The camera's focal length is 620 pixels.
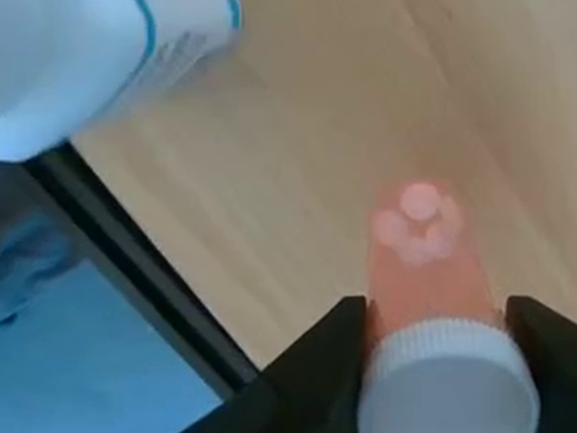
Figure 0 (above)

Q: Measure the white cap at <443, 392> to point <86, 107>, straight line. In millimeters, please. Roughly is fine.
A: 65mm
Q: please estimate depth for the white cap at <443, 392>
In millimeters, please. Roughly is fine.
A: 80mm
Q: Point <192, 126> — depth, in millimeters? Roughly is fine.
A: 156mm
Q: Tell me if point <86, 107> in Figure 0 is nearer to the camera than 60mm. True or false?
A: False
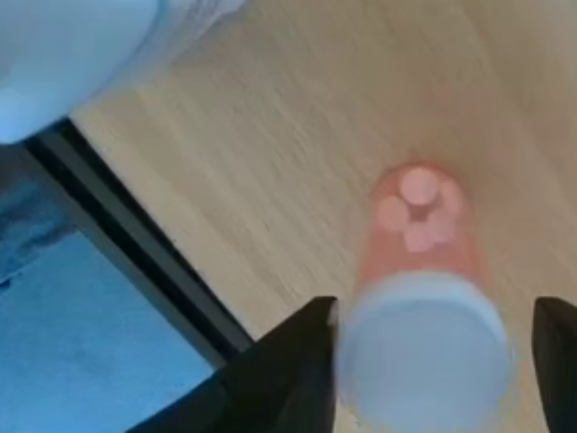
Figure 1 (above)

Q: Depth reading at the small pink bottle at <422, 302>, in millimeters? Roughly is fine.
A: 84mm
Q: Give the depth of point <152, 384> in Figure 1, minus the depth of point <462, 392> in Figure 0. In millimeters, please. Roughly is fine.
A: 1259mm
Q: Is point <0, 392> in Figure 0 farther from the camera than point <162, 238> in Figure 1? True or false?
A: True
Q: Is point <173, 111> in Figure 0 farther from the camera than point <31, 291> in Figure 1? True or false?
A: False
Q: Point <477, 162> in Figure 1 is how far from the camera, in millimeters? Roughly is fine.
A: 134mm
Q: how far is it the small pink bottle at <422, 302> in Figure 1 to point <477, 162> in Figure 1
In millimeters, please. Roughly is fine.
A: 61mm
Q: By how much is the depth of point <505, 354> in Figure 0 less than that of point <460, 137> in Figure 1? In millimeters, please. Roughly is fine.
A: 54mm
